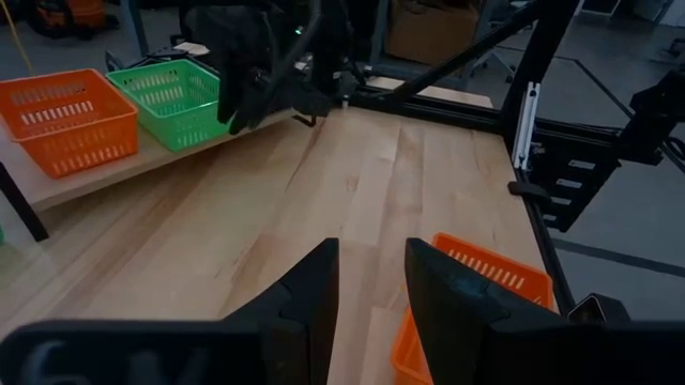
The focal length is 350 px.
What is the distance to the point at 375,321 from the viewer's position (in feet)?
1.100

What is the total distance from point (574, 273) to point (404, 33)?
5.529 ft

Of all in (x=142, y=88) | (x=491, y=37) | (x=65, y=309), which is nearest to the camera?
(x=65, y=309)

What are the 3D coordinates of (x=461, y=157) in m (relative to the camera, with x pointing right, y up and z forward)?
(0.199, 0.066, 0.590)

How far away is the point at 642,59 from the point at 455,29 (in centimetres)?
380.2

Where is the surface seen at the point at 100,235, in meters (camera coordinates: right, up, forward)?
(-0.265, -0.043, 0.372)

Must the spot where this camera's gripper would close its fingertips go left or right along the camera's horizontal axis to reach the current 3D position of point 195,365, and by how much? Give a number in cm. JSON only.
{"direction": "left", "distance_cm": 2.5}

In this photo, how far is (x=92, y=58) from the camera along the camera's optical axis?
278.2cm

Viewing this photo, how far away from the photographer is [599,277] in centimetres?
158.2

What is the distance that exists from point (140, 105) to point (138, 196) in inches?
4.38

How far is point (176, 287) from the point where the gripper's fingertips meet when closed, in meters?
0.295

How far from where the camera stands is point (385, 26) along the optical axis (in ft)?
7.177

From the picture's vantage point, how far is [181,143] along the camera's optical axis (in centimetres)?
43.6

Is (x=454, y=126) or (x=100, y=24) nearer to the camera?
(x=454, y=126)

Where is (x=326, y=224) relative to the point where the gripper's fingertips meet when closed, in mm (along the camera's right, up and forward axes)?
(-32, -15, 318)

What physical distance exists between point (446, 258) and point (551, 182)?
72.3cm

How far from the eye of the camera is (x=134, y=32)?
104.84 inches

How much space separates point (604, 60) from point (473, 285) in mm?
5256

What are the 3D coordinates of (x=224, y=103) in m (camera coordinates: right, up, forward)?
(-0.136, 0.105, 0.390)

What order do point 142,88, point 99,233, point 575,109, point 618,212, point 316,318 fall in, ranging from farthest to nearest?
1. point 575,109
2. point 618,212
3. point 142,88
4. point 99,233
5. point 316,318

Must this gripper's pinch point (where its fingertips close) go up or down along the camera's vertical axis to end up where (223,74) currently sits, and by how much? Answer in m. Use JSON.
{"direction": "up", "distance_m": 0.152}

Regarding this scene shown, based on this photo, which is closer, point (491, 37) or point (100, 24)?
point (491, 37)

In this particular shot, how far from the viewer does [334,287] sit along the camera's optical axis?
0.091 m

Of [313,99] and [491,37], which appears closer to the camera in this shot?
[313,99]

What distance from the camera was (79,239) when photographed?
36.6 centimetres

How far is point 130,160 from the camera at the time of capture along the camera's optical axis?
40.4cm

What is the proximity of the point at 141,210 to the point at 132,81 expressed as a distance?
20.4 centimetres
